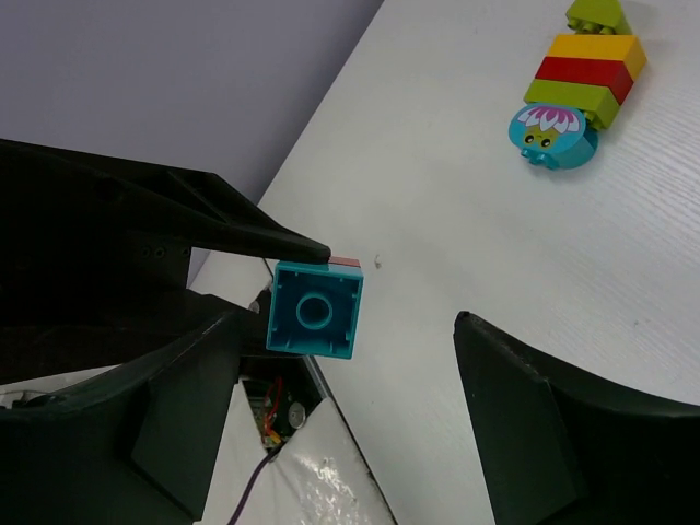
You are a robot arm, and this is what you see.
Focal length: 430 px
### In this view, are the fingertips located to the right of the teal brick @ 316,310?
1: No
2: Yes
2

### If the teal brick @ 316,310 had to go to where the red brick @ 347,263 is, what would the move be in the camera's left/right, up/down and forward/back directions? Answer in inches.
0.4 inches to the right, 0.7 inches up, 0.5 inches forward

